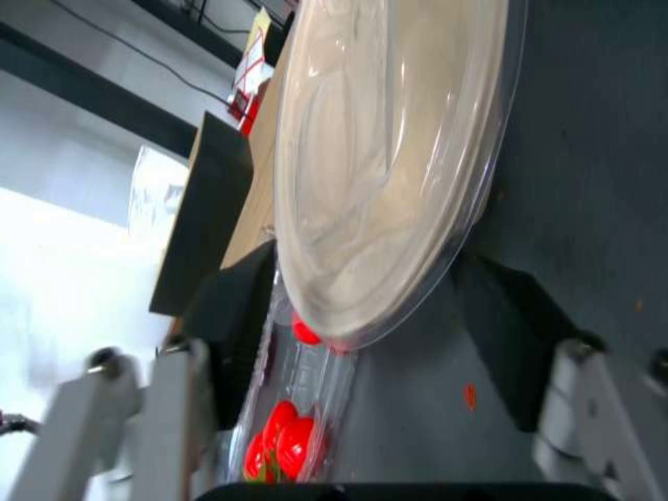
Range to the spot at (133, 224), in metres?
0.498
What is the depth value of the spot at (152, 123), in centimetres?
61.4
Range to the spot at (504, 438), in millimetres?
130
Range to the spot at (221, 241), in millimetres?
499
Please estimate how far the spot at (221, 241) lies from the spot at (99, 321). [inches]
11.4
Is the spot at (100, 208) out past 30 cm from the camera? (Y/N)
Y
